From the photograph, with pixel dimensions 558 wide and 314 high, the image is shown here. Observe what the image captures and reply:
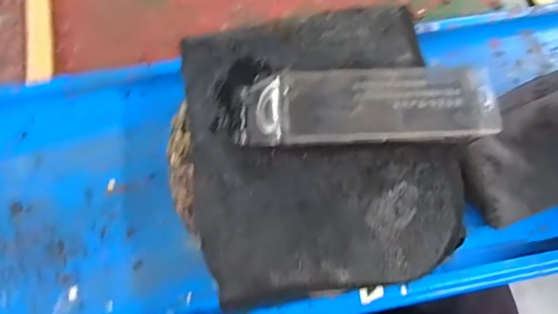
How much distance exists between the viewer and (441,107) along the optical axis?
0.815 ft

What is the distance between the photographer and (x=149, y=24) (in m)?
0.389

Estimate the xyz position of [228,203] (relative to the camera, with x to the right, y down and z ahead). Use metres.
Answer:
(-0.028, 0.026, 0.257)

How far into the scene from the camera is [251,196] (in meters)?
0.257

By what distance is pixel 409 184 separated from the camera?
0.831 feet

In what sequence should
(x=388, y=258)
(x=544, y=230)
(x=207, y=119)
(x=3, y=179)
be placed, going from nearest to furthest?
(x=388, y=258) < (x=207, y=119) < (x=544, y=230) < (x=3, y=179)

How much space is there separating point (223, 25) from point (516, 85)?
249 millimetres

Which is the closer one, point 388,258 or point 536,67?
point 388,258

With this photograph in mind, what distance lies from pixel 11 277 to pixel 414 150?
0.277 metres

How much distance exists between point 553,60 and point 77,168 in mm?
383

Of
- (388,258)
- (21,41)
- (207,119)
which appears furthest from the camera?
(21,41)

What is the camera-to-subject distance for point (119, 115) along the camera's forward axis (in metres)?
0.352

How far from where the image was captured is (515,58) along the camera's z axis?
34.9 centimetres

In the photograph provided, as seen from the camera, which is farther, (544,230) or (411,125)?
(544,230)

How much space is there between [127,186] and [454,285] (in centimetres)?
23.8

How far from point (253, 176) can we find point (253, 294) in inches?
2.57

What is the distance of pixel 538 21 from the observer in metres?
0.347

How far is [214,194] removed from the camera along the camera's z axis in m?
0.260

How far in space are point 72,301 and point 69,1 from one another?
0.253 metres

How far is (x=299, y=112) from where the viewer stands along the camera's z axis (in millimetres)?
252

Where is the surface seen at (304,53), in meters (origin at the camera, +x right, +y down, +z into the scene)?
(0.017, -0.067, 0.283)

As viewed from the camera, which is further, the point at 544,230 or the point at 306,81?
the point at 544,230

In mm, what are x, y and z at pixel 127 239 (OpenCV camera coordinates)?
(-105, 57, 322)
